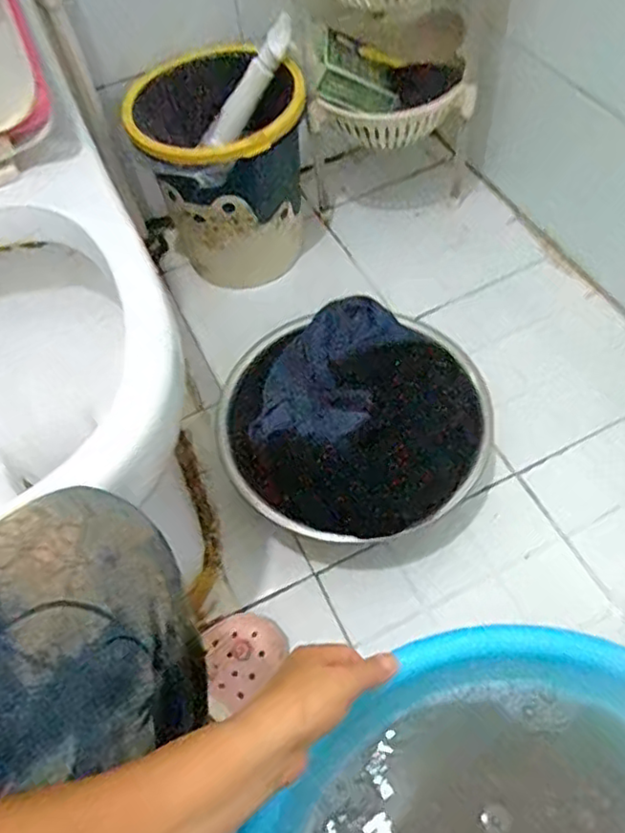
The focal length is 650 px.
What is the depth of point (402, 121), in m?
0.916
